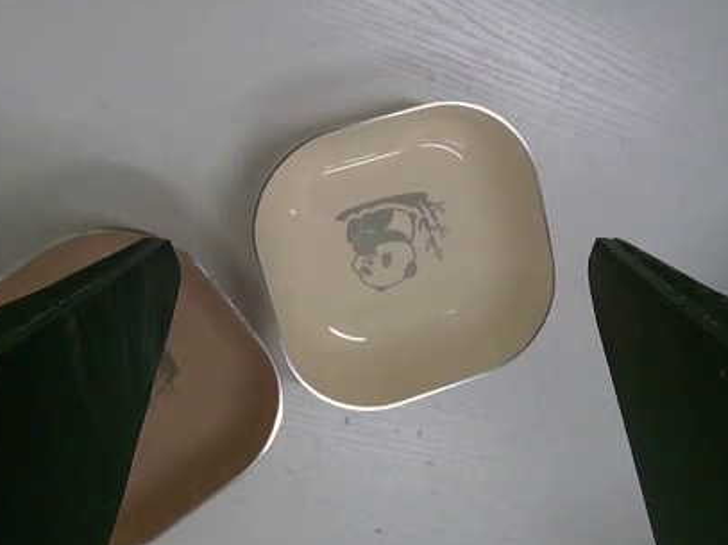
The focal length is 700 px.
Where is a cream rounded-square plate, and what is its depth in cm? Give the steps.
Position in the image: (405, 251)
Opposite edges: (271, 295), (543, 214)
Size in pixels = √((543 − 271)² + (295 − 214)²) = 284 px
Physical size ≈ 14.9 cm
Distance from the camera = focal length × physical size ÷ size in pixels = 700 × 14.9 ÷ 284 = 36.7 cm
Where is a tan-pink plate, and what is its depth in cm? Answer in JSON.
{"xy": [217, 397], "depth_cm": 35.5}
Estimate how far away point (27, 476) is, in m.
0.092
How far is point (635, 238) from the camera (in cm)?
41.0
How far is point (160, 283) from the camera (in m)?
0.141
